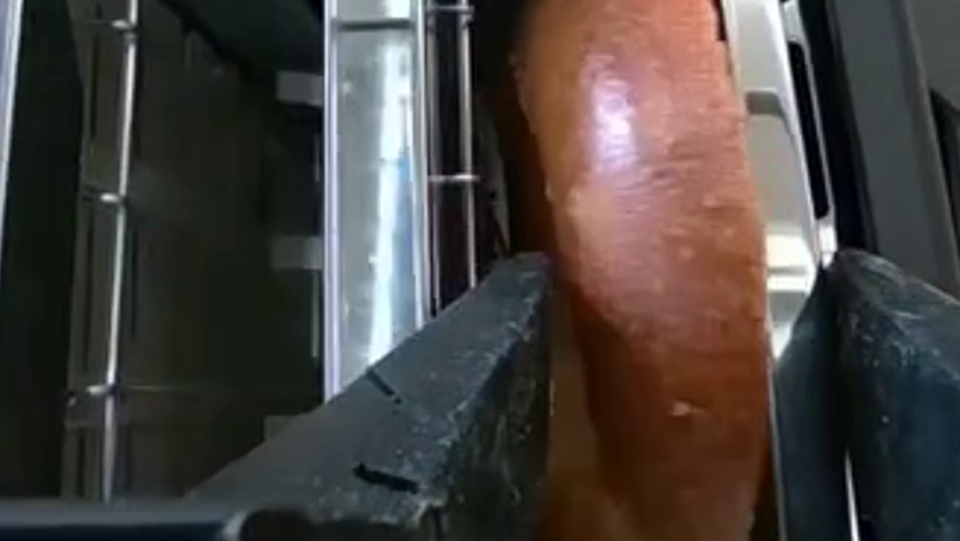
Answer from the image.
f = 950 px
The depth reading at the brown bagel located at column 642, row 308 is 4 inches.
